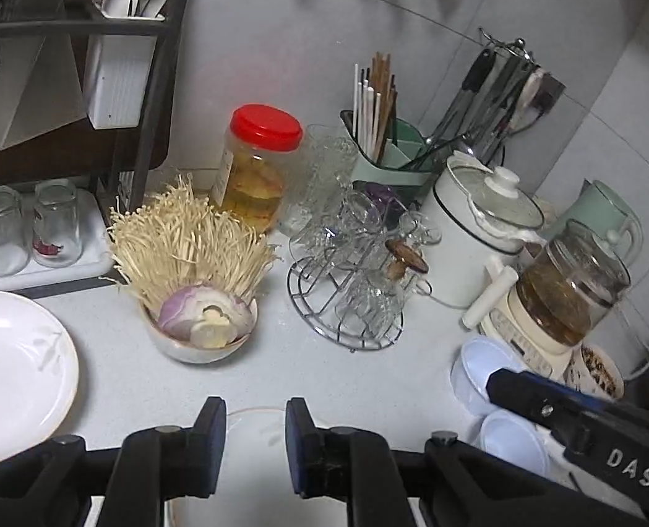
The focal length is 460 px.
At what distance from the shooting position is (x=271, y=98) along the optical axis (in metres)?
0.61

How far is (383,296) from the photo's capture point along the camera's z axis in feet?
1.71

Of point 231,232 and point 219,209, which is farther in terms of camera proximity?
point 219,209

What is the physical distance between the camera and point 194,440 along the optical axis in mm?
101

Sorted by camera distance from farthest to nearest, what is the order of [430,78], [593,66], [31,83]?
[593,66]
[430,78]
[31,83]

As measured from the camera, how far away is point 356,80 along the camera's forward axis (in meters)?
0.58

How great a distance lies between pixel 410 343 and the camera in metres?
0.62

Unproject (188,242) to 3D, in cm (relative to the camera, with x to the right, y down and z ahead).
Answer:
(-12.7, -2.1, 42.3)

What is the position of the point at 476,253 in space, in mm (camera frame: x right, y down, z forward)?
(222, -16, 652)

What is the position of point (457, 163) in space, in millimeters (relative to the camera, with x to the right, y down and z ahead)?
(213, -159, 706)

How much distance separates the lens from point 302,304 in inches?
23.11

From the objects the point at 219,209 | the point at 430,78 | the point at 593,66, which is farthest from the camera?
the point at 593,66

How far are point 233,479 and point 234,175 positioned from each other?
1.215ft

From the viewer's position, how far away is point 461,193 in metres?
0.64

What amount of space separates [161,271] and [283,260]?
0.25 m

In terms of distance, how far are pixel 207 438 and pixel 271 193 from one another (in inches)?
20.43

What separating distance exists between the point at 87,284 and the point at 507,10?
80.3 cm

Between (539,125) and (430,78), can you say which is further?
(539,125)

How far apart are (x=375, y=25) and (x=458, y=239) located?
330 mm

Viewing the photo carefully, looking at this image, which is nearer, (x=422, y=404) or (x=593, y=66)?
(x=422, y=404)

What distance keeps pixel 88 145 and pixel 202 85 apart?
177mm

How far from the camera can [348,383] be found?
52.7 centimetres

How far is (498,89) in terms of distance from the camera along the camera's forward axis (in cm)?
70.9
